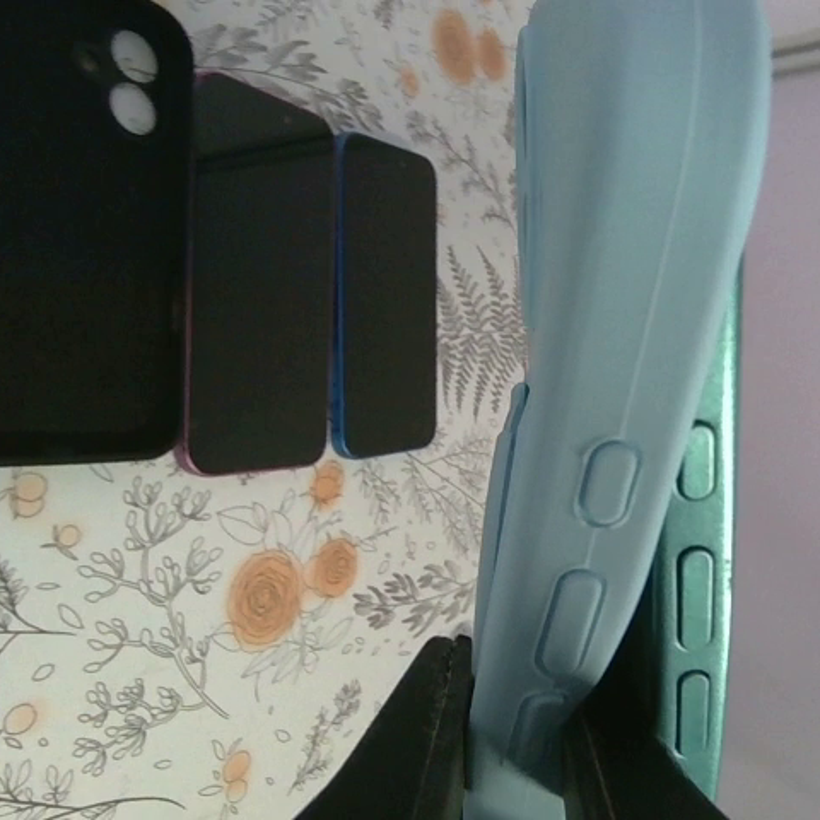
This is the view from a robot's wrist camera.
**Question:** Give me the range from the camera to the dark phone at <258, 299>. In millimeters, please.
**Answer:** 285

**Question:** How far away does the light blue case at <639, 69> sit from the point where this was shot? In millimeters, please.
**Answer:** 46

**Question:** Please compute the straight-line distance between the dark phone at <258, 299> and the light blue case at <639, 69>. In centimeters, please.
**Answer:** 26.1

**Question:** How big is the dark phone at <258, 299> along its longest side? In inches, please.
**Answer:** 5.7

